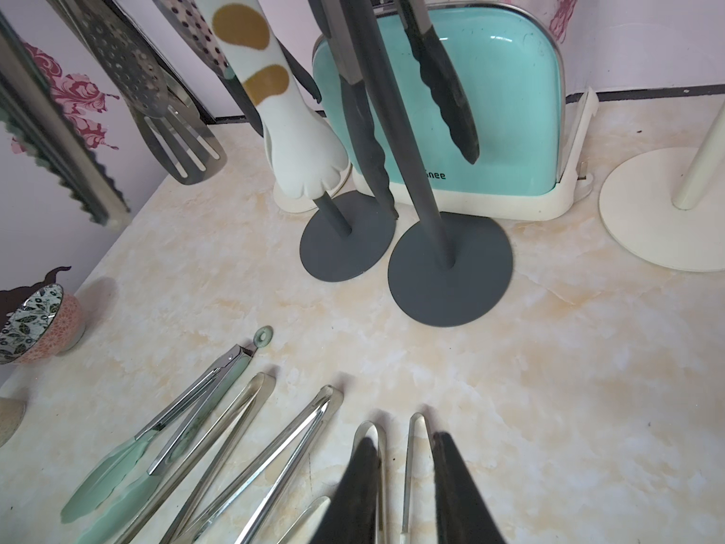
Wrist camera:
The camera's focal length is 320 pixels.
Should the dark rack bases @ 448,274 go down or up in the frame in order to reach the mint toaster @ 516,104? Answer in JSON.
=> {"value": "up"}
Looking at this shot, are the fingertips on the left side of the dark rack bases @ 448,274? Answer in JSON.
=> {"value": true}
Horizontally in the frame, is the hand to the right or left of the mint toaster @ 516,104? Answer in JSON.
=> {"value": "left"}
